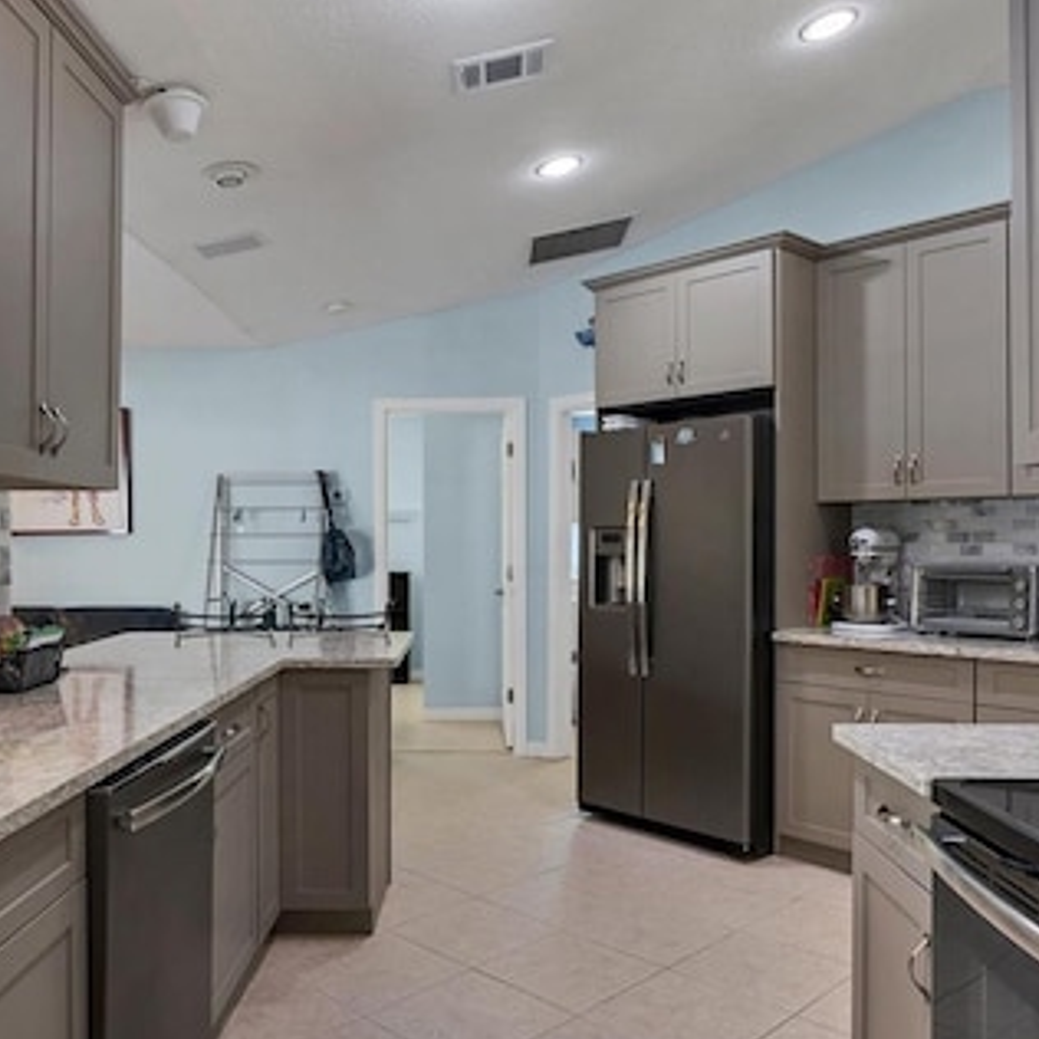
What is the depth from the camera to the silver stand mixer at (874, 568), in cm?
394.7
